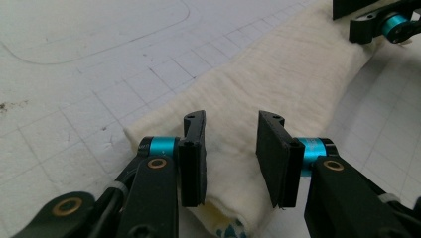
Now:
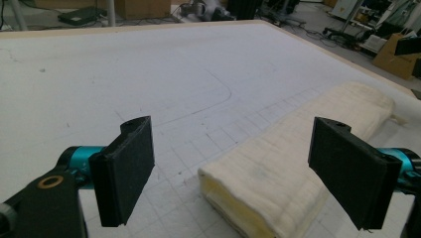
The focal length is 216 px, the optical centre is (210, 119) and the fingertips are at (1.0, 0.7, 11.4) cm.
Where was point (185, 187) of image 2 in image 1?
[111, 149]
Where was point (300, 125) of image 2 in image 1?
[281, 47]
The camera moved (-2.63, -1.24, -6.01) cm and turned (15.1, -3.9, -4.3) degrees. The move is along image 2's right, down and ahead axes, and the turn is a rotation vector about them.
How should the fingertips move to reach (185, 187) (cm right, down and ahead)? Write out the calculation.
Same point in image 1: (111, 149)
Lens distortion: small
Without the rotation = (111, 149) rotated by (-15.1, 3.9, 4.3) degrees = (118, 201)
Disparity in x = 118 − 185 = -67 px
Pixels from centre = 118 − 210 = -92 px
Depth = (focal length × move right − pixels from centre × move ahead) ÷ disparity = (216 × (-2.63) − (-92) × (-6.01)) ÷ (-67) = (-568.08 − 552.92) ÷ (-67) = -1121 ÷ (-67) = 16.7 cm
Right of the camera = (x − centre x) × depth ÷ focal length = (185 − 210) × 16.7 ÷ 216 = -1.9 cm
Down from the camera = (y − centre y) × depth ÷ focal length = (187 − 119) × 16.7 ÷ 216 = 5.3 cm
Offset = (right, down, depth) − fingertips = (-1.9, 5.3, 16.7) − (1.0, 0.7, 11.4) = (-2.9, 4.6, 5.3) cm
Is that point where the fingertips would close? no
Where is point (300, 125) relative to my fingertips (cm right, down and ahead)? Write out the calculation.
Same point in image 1: (281, 47)
Lens distortion: small
Without the rotation = (281, 47) rotated by (-15.1, 3.9, 4.3) degrees = (297, 111)
Disparity in y = 111 − 125 = -14 px
Pixels from centre = 111 − 119 = -8 px
Depth = (focal length × move down − pixels from centre × move ahead) ÷ disparity = (216 × (-1.24) − (-8) × (-6.01)) ÷ (-14) = (-267.84 − 48.08) ÷ (-14) = -315.92 ÷ (-14) = 22.6 cm
Right of the camera = (x − centre x) × depth ÷ focal length = (300 − 210) × 22.6 ÷ 216 = 9.4 cm
Down from the camera = (y − centre y) × depth ÷ focal length = (125 − 119) × 22.6 ÷ 216 = 0.6 cm
Offset = (right, down, depth) − fingertips = (9.4, 0.6, 22.6) − (1.0, 0.7, 11.4) = (8.4, -0.1, 11.2) cm
Is that point where the fingertips would close? no
